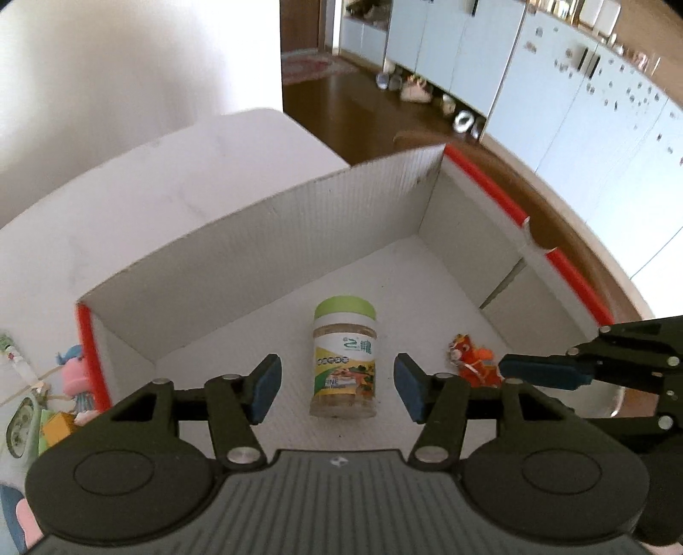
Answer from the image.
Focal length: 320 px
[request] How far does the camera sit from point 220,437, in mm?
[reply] Point 220,437 sits about 68 millimetres away.
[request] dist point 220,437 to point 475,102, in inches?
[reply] I get 78.8 inches.
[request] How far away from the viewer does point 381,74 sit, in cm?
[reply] Depth: 192.9 centimetres.
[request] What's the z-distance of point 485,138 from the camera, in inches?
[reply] Depth: 63.1 inches.
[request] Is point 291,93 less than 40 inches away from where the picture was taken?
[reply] Nope
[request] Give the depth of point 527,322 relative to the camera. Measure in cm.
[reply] Depth: 21.6 centimetres.
